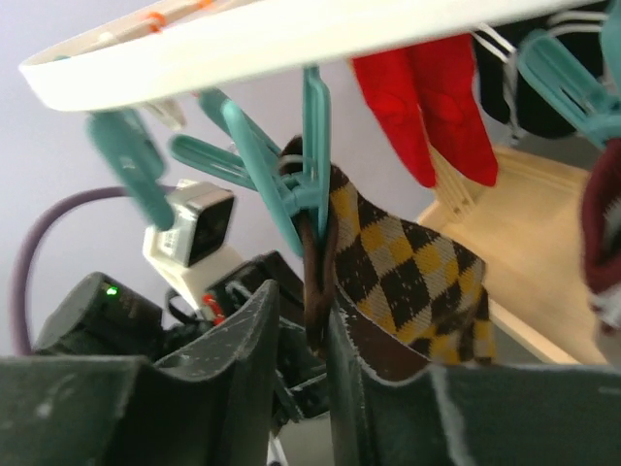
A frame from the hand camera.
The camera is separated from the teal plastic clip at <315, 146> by 5.0 inches.
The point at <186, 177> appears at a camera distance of 22.6 inches.
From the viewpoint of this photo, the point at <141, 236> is 23.1 inches away.
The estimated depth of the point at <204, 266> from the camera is 9.4 inches.
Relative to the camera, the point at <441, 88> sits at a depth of 15.9 inches.
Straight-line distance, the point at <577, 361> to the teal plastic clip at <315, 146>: 16.6 inches.
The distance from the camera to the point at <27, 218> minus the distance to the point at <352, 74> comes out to -3.2 inches.
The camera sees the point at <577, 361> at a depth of 15.6 inches.
